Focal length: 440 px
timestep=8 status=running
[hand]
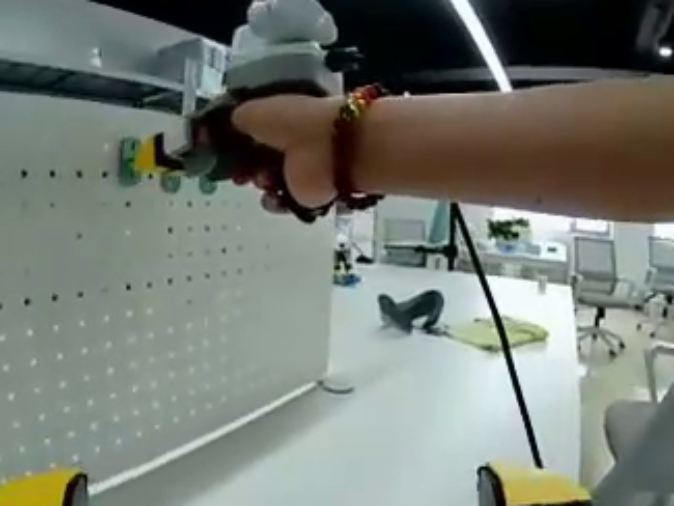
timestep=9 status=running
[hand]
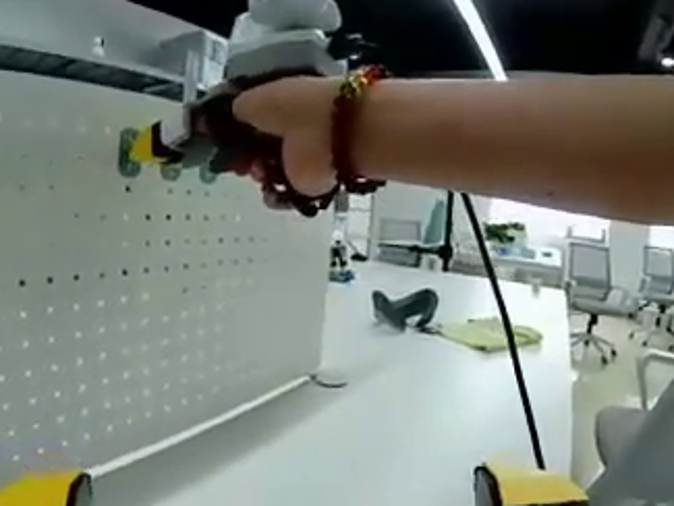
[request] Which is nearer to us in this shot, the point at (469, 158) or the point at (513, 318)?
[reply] The point at (469, 158).
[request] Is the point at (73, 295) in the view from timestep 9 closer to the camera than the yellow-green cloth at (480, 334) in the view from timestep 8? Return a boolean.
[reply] True
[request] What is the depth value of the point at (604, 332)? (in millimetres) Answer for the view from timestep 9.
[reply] 4117 millimeters.
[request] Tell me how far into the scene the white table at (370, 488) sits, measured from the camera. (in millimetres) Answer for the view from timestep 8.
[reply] 411 millimeters.
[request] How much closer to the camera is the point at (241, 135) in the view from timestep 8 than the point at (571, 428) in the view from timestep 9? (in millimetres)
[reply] 264 millimeters.
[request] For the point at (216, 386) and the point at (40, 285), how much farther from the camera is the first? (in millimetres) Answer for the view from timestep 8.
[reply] 194 millimeters.
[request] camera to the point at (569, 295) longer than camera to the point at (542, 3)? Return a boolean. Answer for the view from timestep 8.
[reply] False
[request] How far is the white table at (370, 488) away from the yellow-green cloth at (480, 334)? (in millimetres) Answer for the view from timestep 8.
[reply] 662 millimeters.
